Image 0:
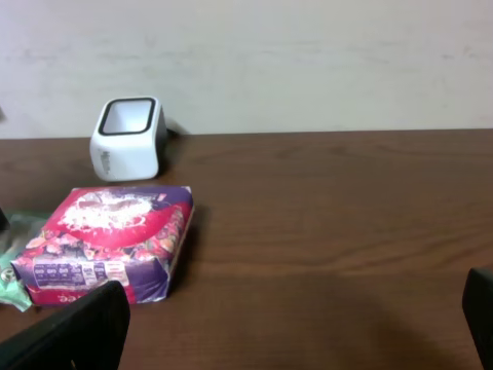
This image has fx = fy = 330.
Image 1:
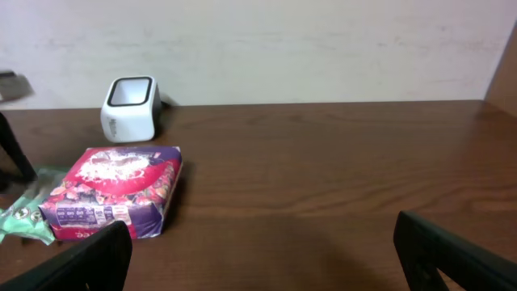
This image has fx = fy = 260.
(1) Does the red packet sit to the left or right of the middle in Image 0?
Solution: Left
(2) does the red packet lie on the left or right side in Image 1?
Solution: Left
